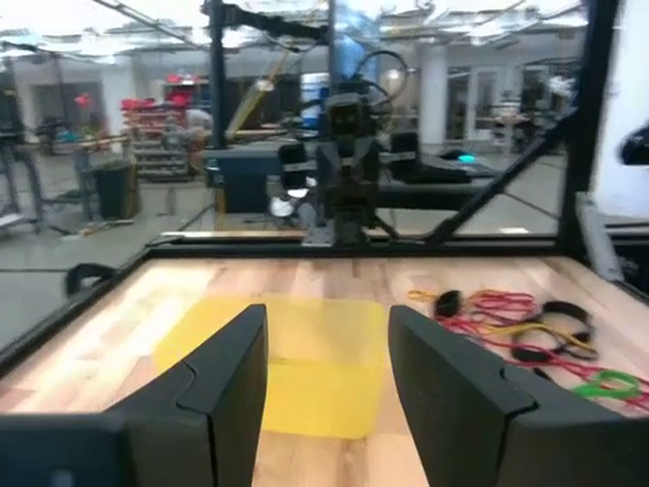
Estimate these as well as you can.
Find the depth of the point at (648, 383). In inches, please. I'd say 15.4 in.
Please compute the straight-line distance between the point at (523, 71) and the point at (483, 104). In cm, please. Approximately 40.6 cm.
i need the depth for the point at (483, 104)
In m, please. It's 3.862 m away.
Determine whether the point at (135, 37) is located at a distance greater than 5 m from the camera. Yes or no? No.
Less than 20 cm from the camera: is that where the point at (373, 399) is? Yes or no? No.
